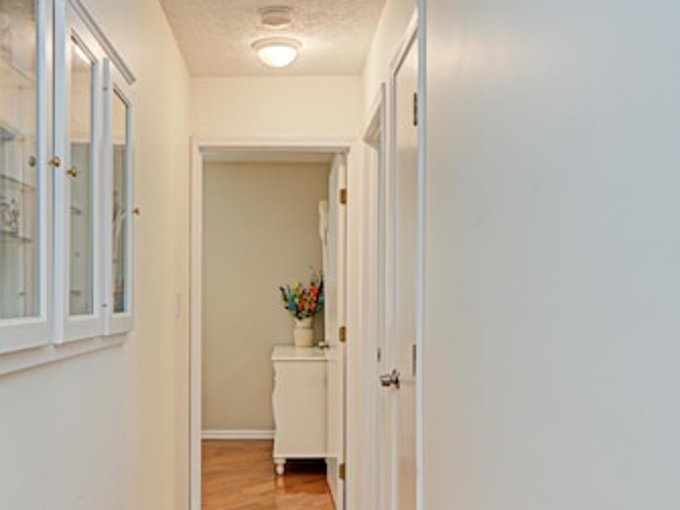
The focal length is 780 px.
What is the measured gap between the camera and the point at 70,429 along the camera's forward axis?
5.72 ft

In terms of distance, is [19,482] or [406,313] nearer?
[19,482]

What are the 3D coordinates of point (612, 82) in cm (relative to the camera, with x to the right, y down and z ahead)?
(34, -22, 102)

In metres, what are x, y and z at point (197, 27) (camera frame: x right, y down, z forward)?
(-0.63, -0.99, 3.48)

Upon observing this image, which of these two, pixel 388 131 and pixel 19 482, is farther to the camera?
pixel 388 131

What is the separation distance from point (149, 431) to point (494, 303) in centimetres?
171

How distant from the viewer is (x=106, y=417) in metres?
2.12

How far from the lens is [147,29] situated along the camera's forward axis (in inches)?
114

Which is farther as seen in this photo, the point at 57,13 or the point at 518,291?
the point at 57,13

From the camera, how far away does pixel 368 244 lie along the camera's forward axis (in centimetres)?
400

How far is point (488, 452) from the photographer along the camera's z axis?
62.2 inches

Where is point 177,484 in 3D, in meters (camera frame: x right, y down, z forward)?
(-0.76, 1.07, 3.53)

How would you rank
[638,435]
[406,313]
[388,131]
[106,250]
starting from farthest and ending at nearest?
[388,131]
[406,313]
[106,250]
[638,435]

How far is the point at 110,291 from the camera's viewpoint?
2145mm

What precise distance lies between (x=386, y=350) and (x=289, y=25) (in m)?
1.49

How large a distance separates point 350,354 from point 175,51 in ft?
5.83

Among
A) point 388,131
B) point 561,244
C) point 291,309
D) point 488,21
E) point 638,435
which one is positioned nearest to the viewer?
point 638,435

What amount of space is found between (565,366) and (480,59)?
2.60 feet

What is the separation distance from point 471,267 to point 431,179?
1.79ft

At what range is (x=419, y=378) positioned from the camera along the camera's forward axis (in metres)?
2.33

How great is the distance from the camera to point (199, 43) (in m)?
3.68

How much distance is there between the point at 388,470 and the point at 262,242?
372 cm

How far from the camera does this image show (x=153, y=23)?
3026mm
